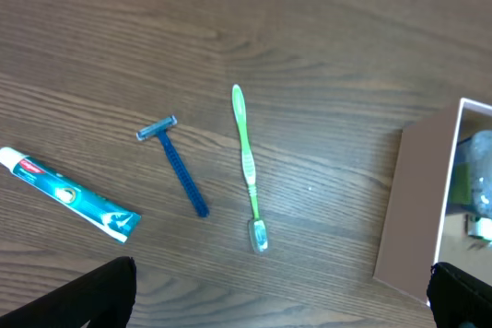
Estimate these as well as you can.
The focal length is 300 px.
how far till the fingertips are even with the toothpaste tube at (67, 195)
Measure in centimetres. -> Roughly 17.6 centimetres
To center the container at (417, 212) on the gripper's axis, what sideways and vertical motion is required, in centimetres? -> Right 12.8 centimetres and down 9.4 centimetres
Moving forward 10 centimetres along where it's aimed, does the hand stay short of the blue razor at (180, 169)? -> Yes
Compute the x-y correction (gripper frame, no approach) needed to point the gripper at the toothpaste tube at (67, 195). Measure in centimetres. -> Left 21.2 centimetres and down 8.1 centimetres
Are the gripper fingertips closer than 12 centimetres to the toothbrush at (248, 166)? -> No
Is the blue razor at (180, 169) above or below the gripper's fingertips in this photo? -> Above
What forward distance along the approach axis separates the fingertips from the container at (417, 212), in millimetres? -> Roughly 168 millimetres
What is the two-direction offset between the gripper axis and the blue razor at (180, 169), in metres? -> Left 0.112 metres and down 0.070 metres
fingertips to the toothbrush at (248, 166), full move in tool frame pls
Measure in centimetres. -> Left 4.0 centimetres, down 7.0 centimetres and forward 22.1 centimetres
